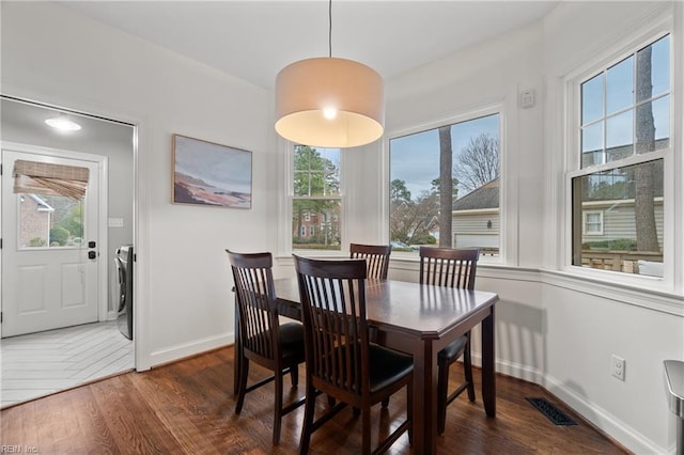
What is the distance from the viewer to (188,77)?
112 inches

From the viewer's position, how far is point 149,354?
8.40 feet

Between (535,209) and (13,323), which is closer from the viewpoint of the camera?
(535,209)

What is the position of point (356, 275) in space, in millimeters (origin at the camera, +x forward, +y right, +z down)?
(1321, 62, 205)

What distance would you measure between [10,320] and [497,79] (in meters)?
5.25

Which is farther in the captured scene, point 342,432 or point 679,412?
point 342,432

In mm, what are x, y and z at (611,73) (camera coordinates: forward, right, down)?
(1891, 1663, -952)

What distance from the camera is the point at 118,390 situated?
2.21 m

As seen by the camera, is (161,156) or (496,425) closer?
(496,425)

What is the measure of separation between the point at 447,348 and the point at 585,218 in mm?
1319

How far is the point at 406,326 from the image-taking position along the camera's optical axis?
1.32 metres

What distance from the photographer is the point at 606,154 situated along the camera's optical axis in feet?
6.29

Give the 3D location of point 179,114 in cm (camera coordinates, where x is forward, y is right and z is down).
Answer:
(279, -148, -102)

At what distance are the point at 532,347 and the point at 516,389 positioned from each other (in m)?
0.33

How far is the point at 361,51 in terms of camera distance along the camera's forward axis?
273 centimetres

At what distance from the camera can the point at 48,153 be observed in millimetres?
3432

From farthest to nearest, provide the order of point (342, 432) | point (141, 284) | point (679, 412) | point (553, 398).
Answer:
point (141, 284)
point (553, 398)
point (342, 432)
point (679, 412)

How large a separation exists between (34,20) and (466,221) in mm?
3571

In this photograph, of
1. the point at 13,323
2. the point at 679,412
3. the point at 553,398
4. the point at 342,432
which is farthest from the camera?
the point at 13,323

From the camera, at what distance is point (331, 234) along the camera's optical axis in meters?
3.49

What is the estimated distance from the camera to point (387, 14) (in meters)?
2.26

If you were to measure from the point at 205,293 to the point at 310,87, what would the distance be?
2.28 meters

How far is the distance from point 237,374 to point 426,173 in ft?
7.90
